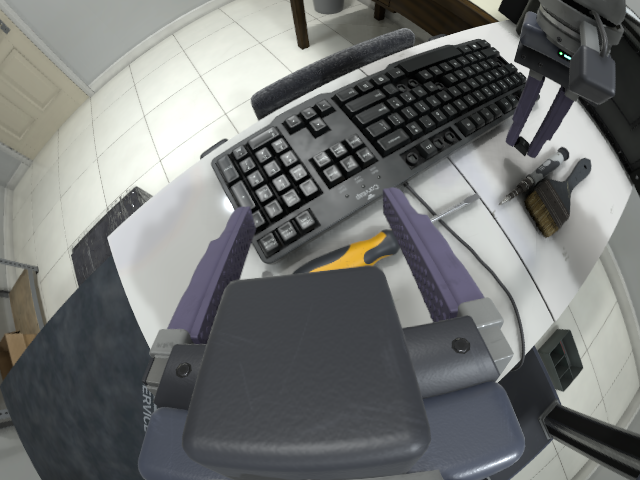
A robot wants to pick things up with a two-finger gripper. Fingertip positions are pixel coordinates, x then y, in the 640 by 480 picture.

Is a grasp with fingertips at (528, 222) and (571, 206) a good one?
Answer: Yes

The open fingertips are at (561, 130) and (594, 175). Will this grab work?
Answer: No

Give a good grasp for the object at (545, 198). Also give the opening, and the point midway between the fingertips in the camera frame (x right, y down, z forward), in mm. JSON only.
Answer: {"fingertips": [[536, 156], [573, 209]], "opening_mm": 85, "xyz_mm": [303, -73, 256]}

